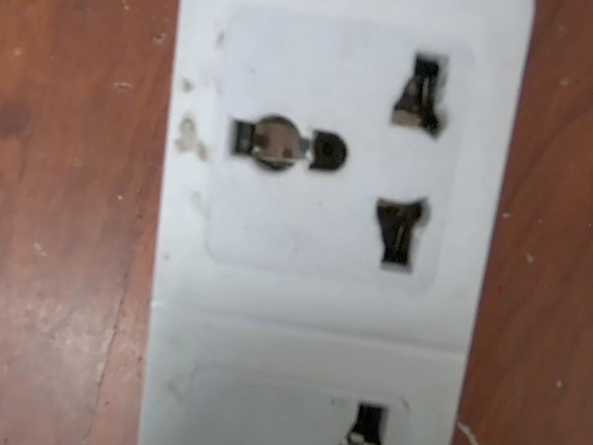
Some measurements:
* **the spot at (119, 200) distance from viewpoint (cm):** 10.7
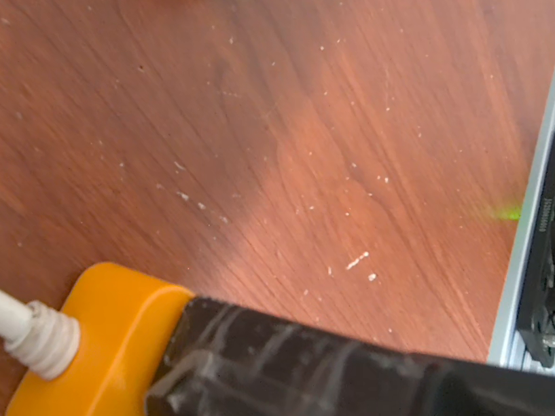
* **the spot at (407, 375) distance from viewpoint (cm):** 7.5
